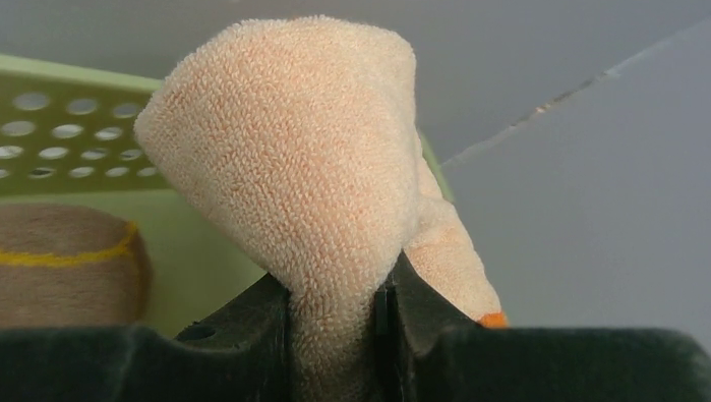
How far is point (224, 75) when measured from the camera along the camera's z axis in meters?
0.094

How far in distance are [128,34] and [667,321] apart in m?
0.340

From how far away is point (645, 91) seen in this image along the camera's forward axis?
29.6 cm

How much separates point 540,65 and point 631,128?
8.1 cm

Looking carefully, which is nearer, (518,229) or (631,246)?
(631,246)

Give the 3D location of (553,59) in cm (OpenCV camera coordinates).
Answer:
(13.0, -9.3, 28.3)

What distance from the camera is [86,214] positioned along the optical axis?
0.150m

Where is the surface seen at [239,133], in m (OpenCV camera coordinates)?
(-0.025, -0.014, 0.094)

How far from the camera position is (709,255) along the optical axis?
0.261 m

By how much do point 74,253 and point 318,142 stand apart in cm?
9.1

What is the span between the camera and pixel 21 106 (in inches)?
5.87

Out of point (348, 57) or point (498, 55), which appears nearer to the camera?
point (348, 57)

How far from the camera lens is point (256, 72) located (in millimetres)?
95

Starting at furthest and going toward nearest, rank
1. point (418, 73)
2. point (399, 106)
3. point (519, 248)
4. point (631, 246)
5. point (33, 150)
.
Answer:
1. point (519, 248)
2. point (631, 246)
3. point (418, 73)
4. point (33, 150)
5. point (399, 106)

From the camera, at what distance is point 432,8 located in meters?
0.218

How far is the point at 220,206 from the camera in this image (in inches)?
3.86

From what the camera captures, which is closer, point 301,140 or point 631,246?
point 301,140

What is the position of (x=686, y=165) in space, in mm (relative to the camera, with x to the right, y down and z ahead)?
(213, -23, 275)

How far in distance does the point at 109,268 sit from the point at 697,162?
326mm

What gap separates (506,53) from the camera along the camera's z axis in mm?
265

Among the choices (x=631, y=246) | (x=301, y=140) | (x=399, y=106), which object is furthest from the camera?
(x=631, y=246)

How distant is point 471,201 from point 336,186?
0.297 meters

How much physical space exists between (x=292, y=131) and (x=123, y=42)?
0.146 m
